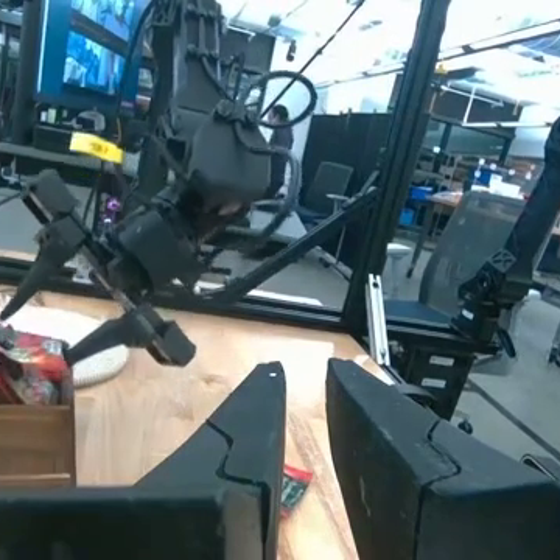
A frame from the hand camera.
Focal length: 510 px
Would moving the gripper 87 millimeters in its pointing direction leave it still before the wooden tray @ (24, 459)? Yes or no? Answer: Yes.
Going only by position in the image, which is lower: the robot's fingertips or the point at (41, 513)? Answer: The point at (41, 513).
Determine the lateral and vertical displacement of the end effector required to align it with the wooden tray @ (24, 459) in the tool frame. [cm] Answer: left: 15.3, then down: 15.1
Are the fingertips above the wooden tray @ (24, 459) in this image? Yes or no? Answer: Yes.
